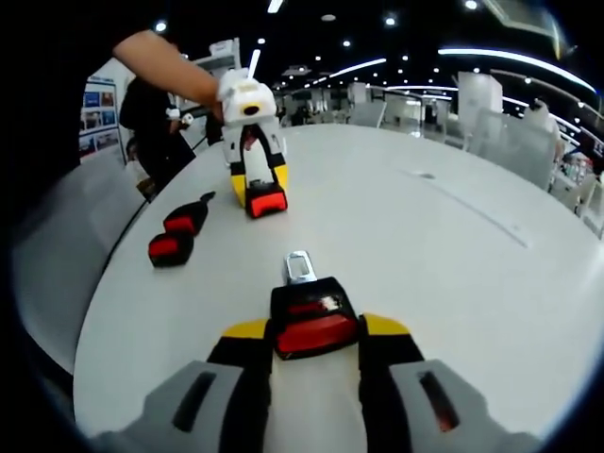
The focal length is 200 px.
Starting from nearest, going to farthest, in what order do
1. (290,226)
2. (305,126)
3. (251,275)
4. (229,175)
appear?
(251,275), (290,226), (229,175), (305,126)

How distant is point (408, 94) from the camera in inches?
167.35

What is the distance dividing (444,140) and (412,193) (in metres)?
2.910

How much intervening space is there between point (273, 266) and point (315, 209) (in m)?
0.109

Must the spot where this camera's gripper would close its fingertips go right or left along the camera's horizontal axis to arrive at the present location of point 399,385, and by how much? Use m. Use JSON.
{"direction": "right", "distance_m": 0.024}

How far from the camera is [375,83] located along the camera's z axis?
4634 millimetres

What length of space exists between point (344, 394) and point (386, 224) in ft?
0.604

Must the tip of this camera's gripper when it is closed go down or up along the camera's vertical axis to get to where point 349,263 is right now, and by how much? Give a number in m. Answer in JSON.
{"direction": "up", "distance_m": 0.033}

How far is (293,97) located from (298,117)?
0.753 m

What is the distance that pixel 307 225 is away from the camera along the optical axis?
232mm

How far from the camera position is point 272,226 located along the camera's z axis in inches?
9.21

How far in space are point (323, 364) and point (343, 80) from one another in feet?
22.369

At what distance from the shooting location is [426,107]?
4.141 metres

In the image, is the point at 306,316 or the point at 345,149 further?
the point at 345,149

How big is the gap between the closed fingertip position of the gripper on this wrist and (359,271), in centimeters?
6.2

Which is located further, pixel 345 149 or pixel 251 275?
pixel 345 149

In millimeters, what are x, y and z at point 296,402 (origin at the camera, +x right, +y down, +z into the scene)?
(-7, 96, 81)

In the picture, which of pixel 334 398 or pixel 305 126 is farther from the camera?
pixel 305 126

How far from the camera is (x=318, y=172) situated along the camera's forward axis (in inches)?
15.54

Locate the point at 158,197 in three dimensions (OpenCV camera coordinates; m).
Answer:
(-0.389, -0.088, 0.402)

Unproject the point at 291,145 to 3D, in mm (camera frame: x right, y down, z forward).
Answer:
(-66, -323, 698)

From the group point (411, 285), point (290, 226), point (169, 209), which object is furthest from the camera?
point (169, 209)

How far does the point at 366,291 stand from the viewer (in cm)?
14.6

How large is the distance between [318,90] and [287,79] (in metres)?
1.087

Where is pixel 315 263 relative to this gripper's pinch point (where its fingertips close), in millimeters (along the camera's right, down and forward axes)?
(2, -33, 52)

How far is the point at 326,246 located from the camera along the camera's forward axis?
0.196m

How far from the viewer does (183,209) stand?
237mm
